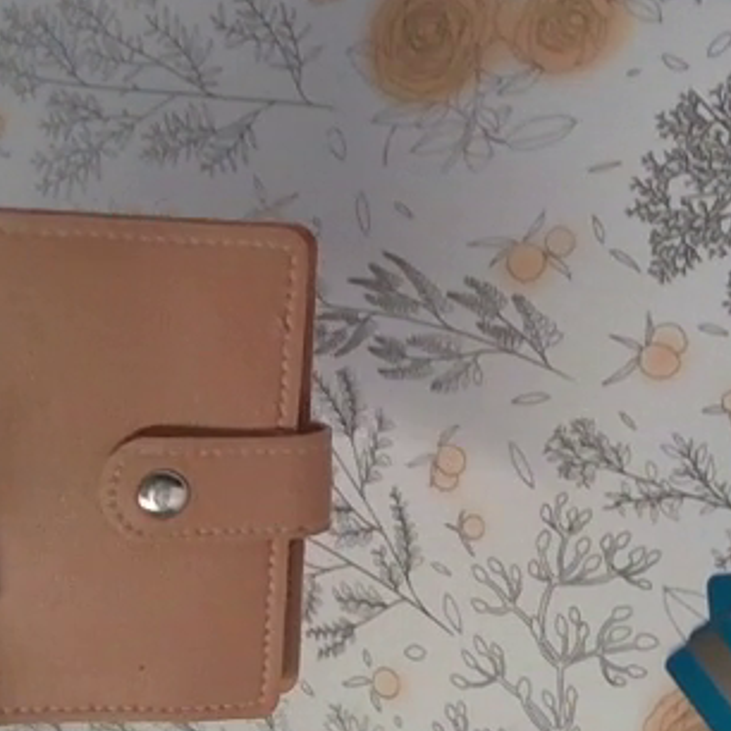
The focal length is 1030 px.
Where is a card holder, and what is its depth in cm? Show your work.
Location: (118, 440)
Opposite edges: (119, 218), (119, 720)
Apparent span = 720 - 218 = 502 px
Physical span ≈ 10.3 cm
Distance = focal length · physical span / apparent span = 1030 · 10.3 / 502 = 21.1 cm
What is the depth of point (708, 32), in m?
0.27
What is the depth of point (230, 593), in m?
0.21
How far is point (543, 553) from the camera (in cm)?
28.7
